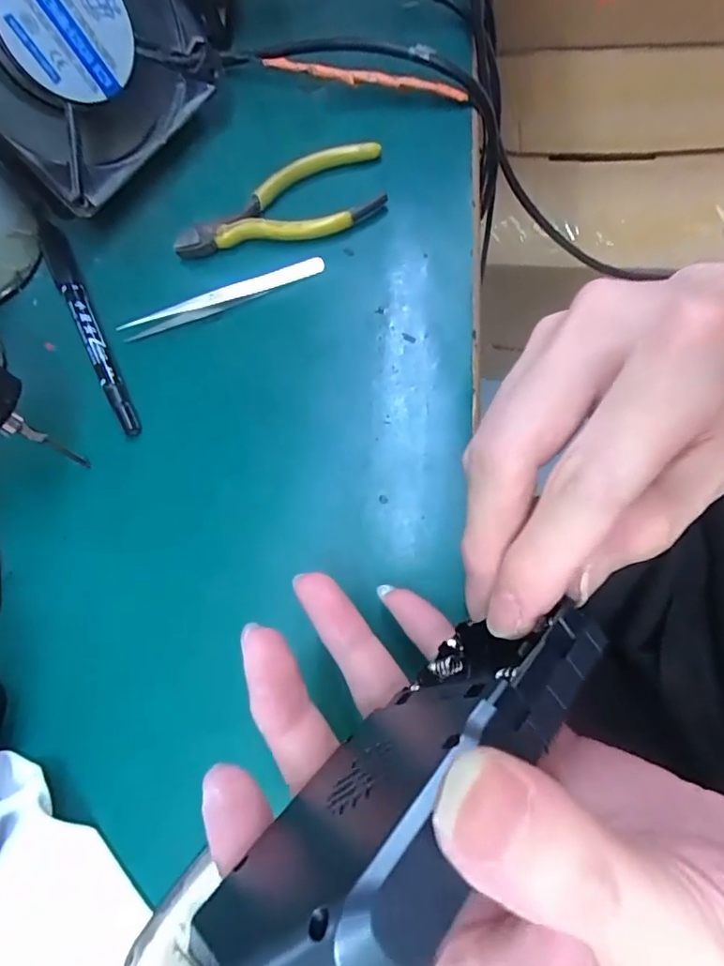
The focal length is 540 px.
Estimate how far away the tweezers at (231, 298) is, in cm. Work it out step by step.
Edge pixels: (126, 335), (324, 261)
Physical size parallel to the image plane ≈ 10.6 cm
Apparent size = √((324 - 126)² + (335 - 261)²) = 211 px
Depth = focal length × physical size / apparent size = 540 × 10.6 / 211 = 27.1 cm
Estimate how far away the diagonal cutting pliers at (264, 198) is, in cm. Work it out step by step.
Edge pixels: (176, 254), (385, 196)
Physical size parallel to the image plane ≈ 11.6 cm
Apparent size = √((385 - 176)² + (254 - 196)²) = 217 px
Depth = focal length × physical size / apparent size = 540 × 11.6 / 217 = 28.9 cm
